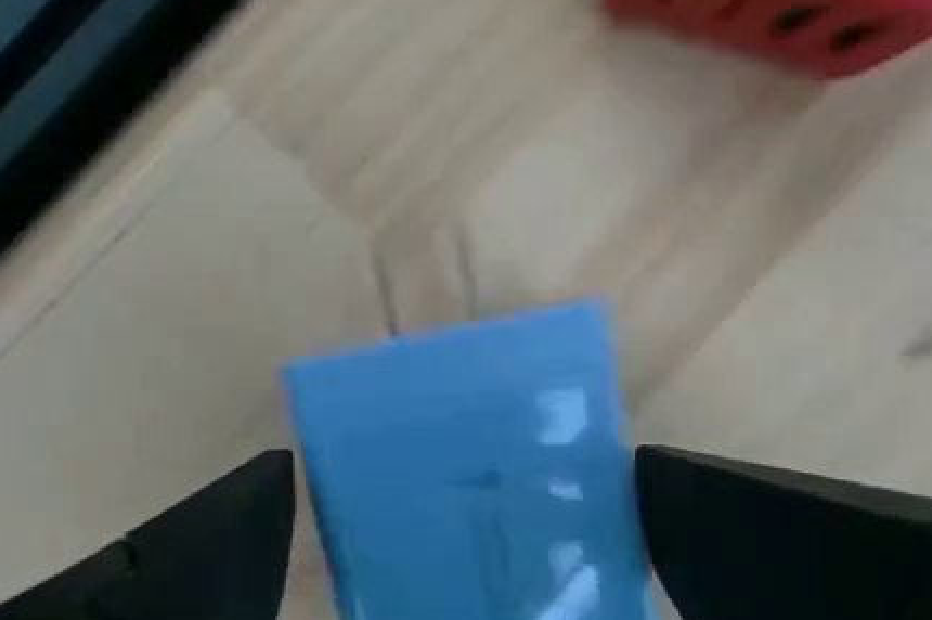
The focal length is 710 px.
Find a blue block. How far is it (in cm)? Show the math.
Position in the image: (460, 421)
Edge pixels: (327, 553), (633, 491)
Size in the image = √((633 − 327)² + (553 − 491)²) = 312 px
Physical size ≈ 4.4 cm
Depth = focal length × physical size ÷ size in the image = 710 × 4.4 ÷ 312 = 10.0 cm
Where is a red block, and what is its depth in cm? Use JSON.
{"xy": [826, 24], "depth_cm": 10.6}
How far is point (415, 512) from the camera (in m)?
0.098
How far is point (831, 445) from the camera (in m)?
0.125
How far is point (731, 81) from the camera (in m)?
0.121
